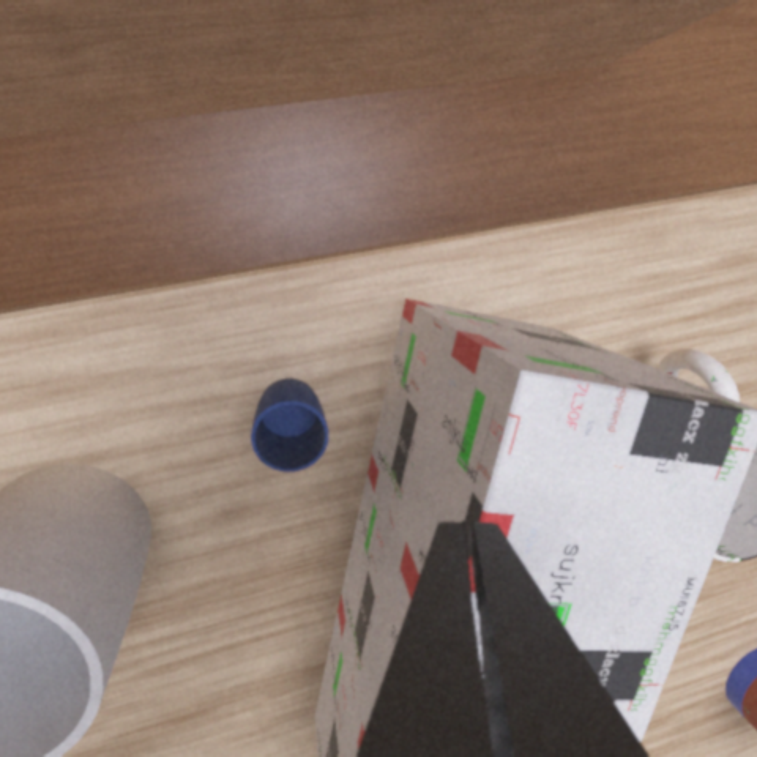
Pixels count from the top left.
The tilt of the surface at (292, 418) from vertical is 90°.
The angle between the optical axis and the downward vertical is 19°.
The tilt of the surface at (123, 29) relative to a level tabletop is 90°.
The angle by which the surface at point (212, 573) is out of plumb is 90°.
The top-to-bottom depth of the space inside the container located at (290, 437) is 1.3 in.
